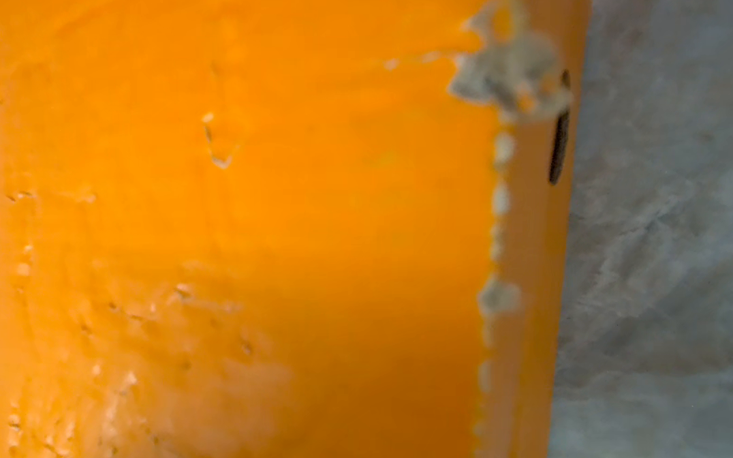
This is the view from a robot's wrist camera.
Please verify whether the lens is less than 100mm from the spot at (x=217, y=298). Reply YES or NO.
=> YES.
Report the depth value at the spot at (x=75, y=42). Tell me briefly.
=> It's roughly 85mm from the lens.
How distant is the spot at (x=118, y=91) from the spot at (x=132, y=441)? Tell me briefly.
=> Looks like 58mm.
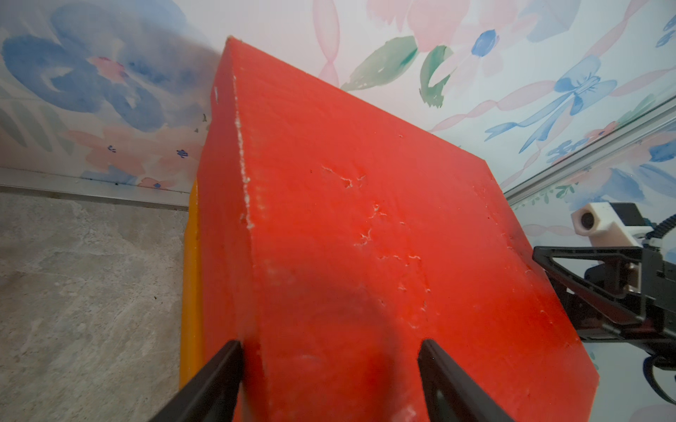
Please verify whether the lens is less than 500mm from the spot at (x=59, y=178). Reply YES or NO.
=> YES.
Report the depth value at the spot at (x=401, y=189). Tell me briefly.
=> It's roughly 163mm from the lens.
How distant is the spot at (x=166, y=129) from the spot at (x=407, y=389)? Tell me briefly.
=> Looks like 308mm.
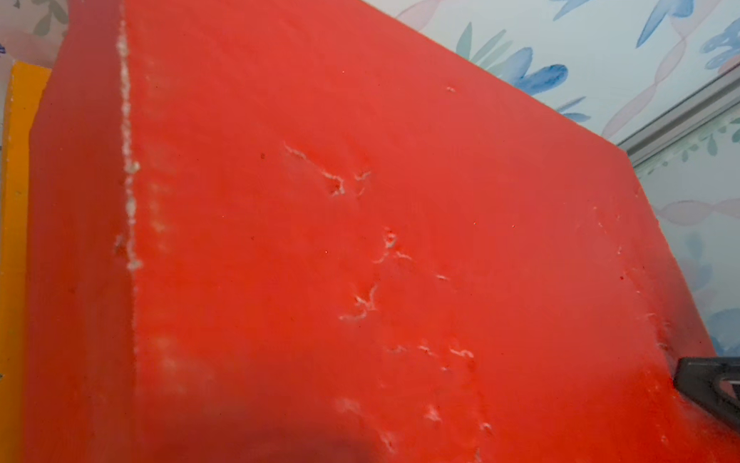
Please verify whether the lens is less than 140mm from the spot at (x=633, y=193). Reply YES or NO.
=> NO.
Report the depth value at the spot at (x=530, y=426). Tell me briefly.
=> It's roughly 159mm from the lens.
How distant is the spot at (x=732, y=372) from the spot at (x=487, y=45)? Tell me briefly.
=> Looks like 319mm.
